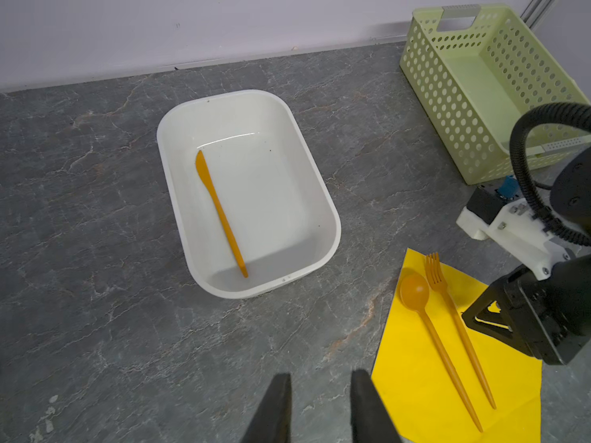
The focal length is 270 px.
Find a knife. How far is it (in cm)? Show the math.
Location: (221, 211)
Edges: (197, 154), (242, 275)
Span in the image = √((242 - 197)² + (275 - 154)²) = 129 px
Actual span ≈ 17.8 cm
Depth = focal length · actual span / span in the image = 270 · 17.8 / 129 = 37.3 cm
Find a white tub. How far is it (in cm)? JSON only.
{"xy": [227, 96], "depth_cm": 34.8}
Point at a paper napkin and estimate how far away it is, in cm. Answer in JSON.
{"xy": [417, 398], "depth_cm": 30.4}
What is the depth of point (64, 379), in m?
0.270
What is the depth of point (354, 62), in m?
0.504
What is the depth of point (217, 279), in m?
0.318
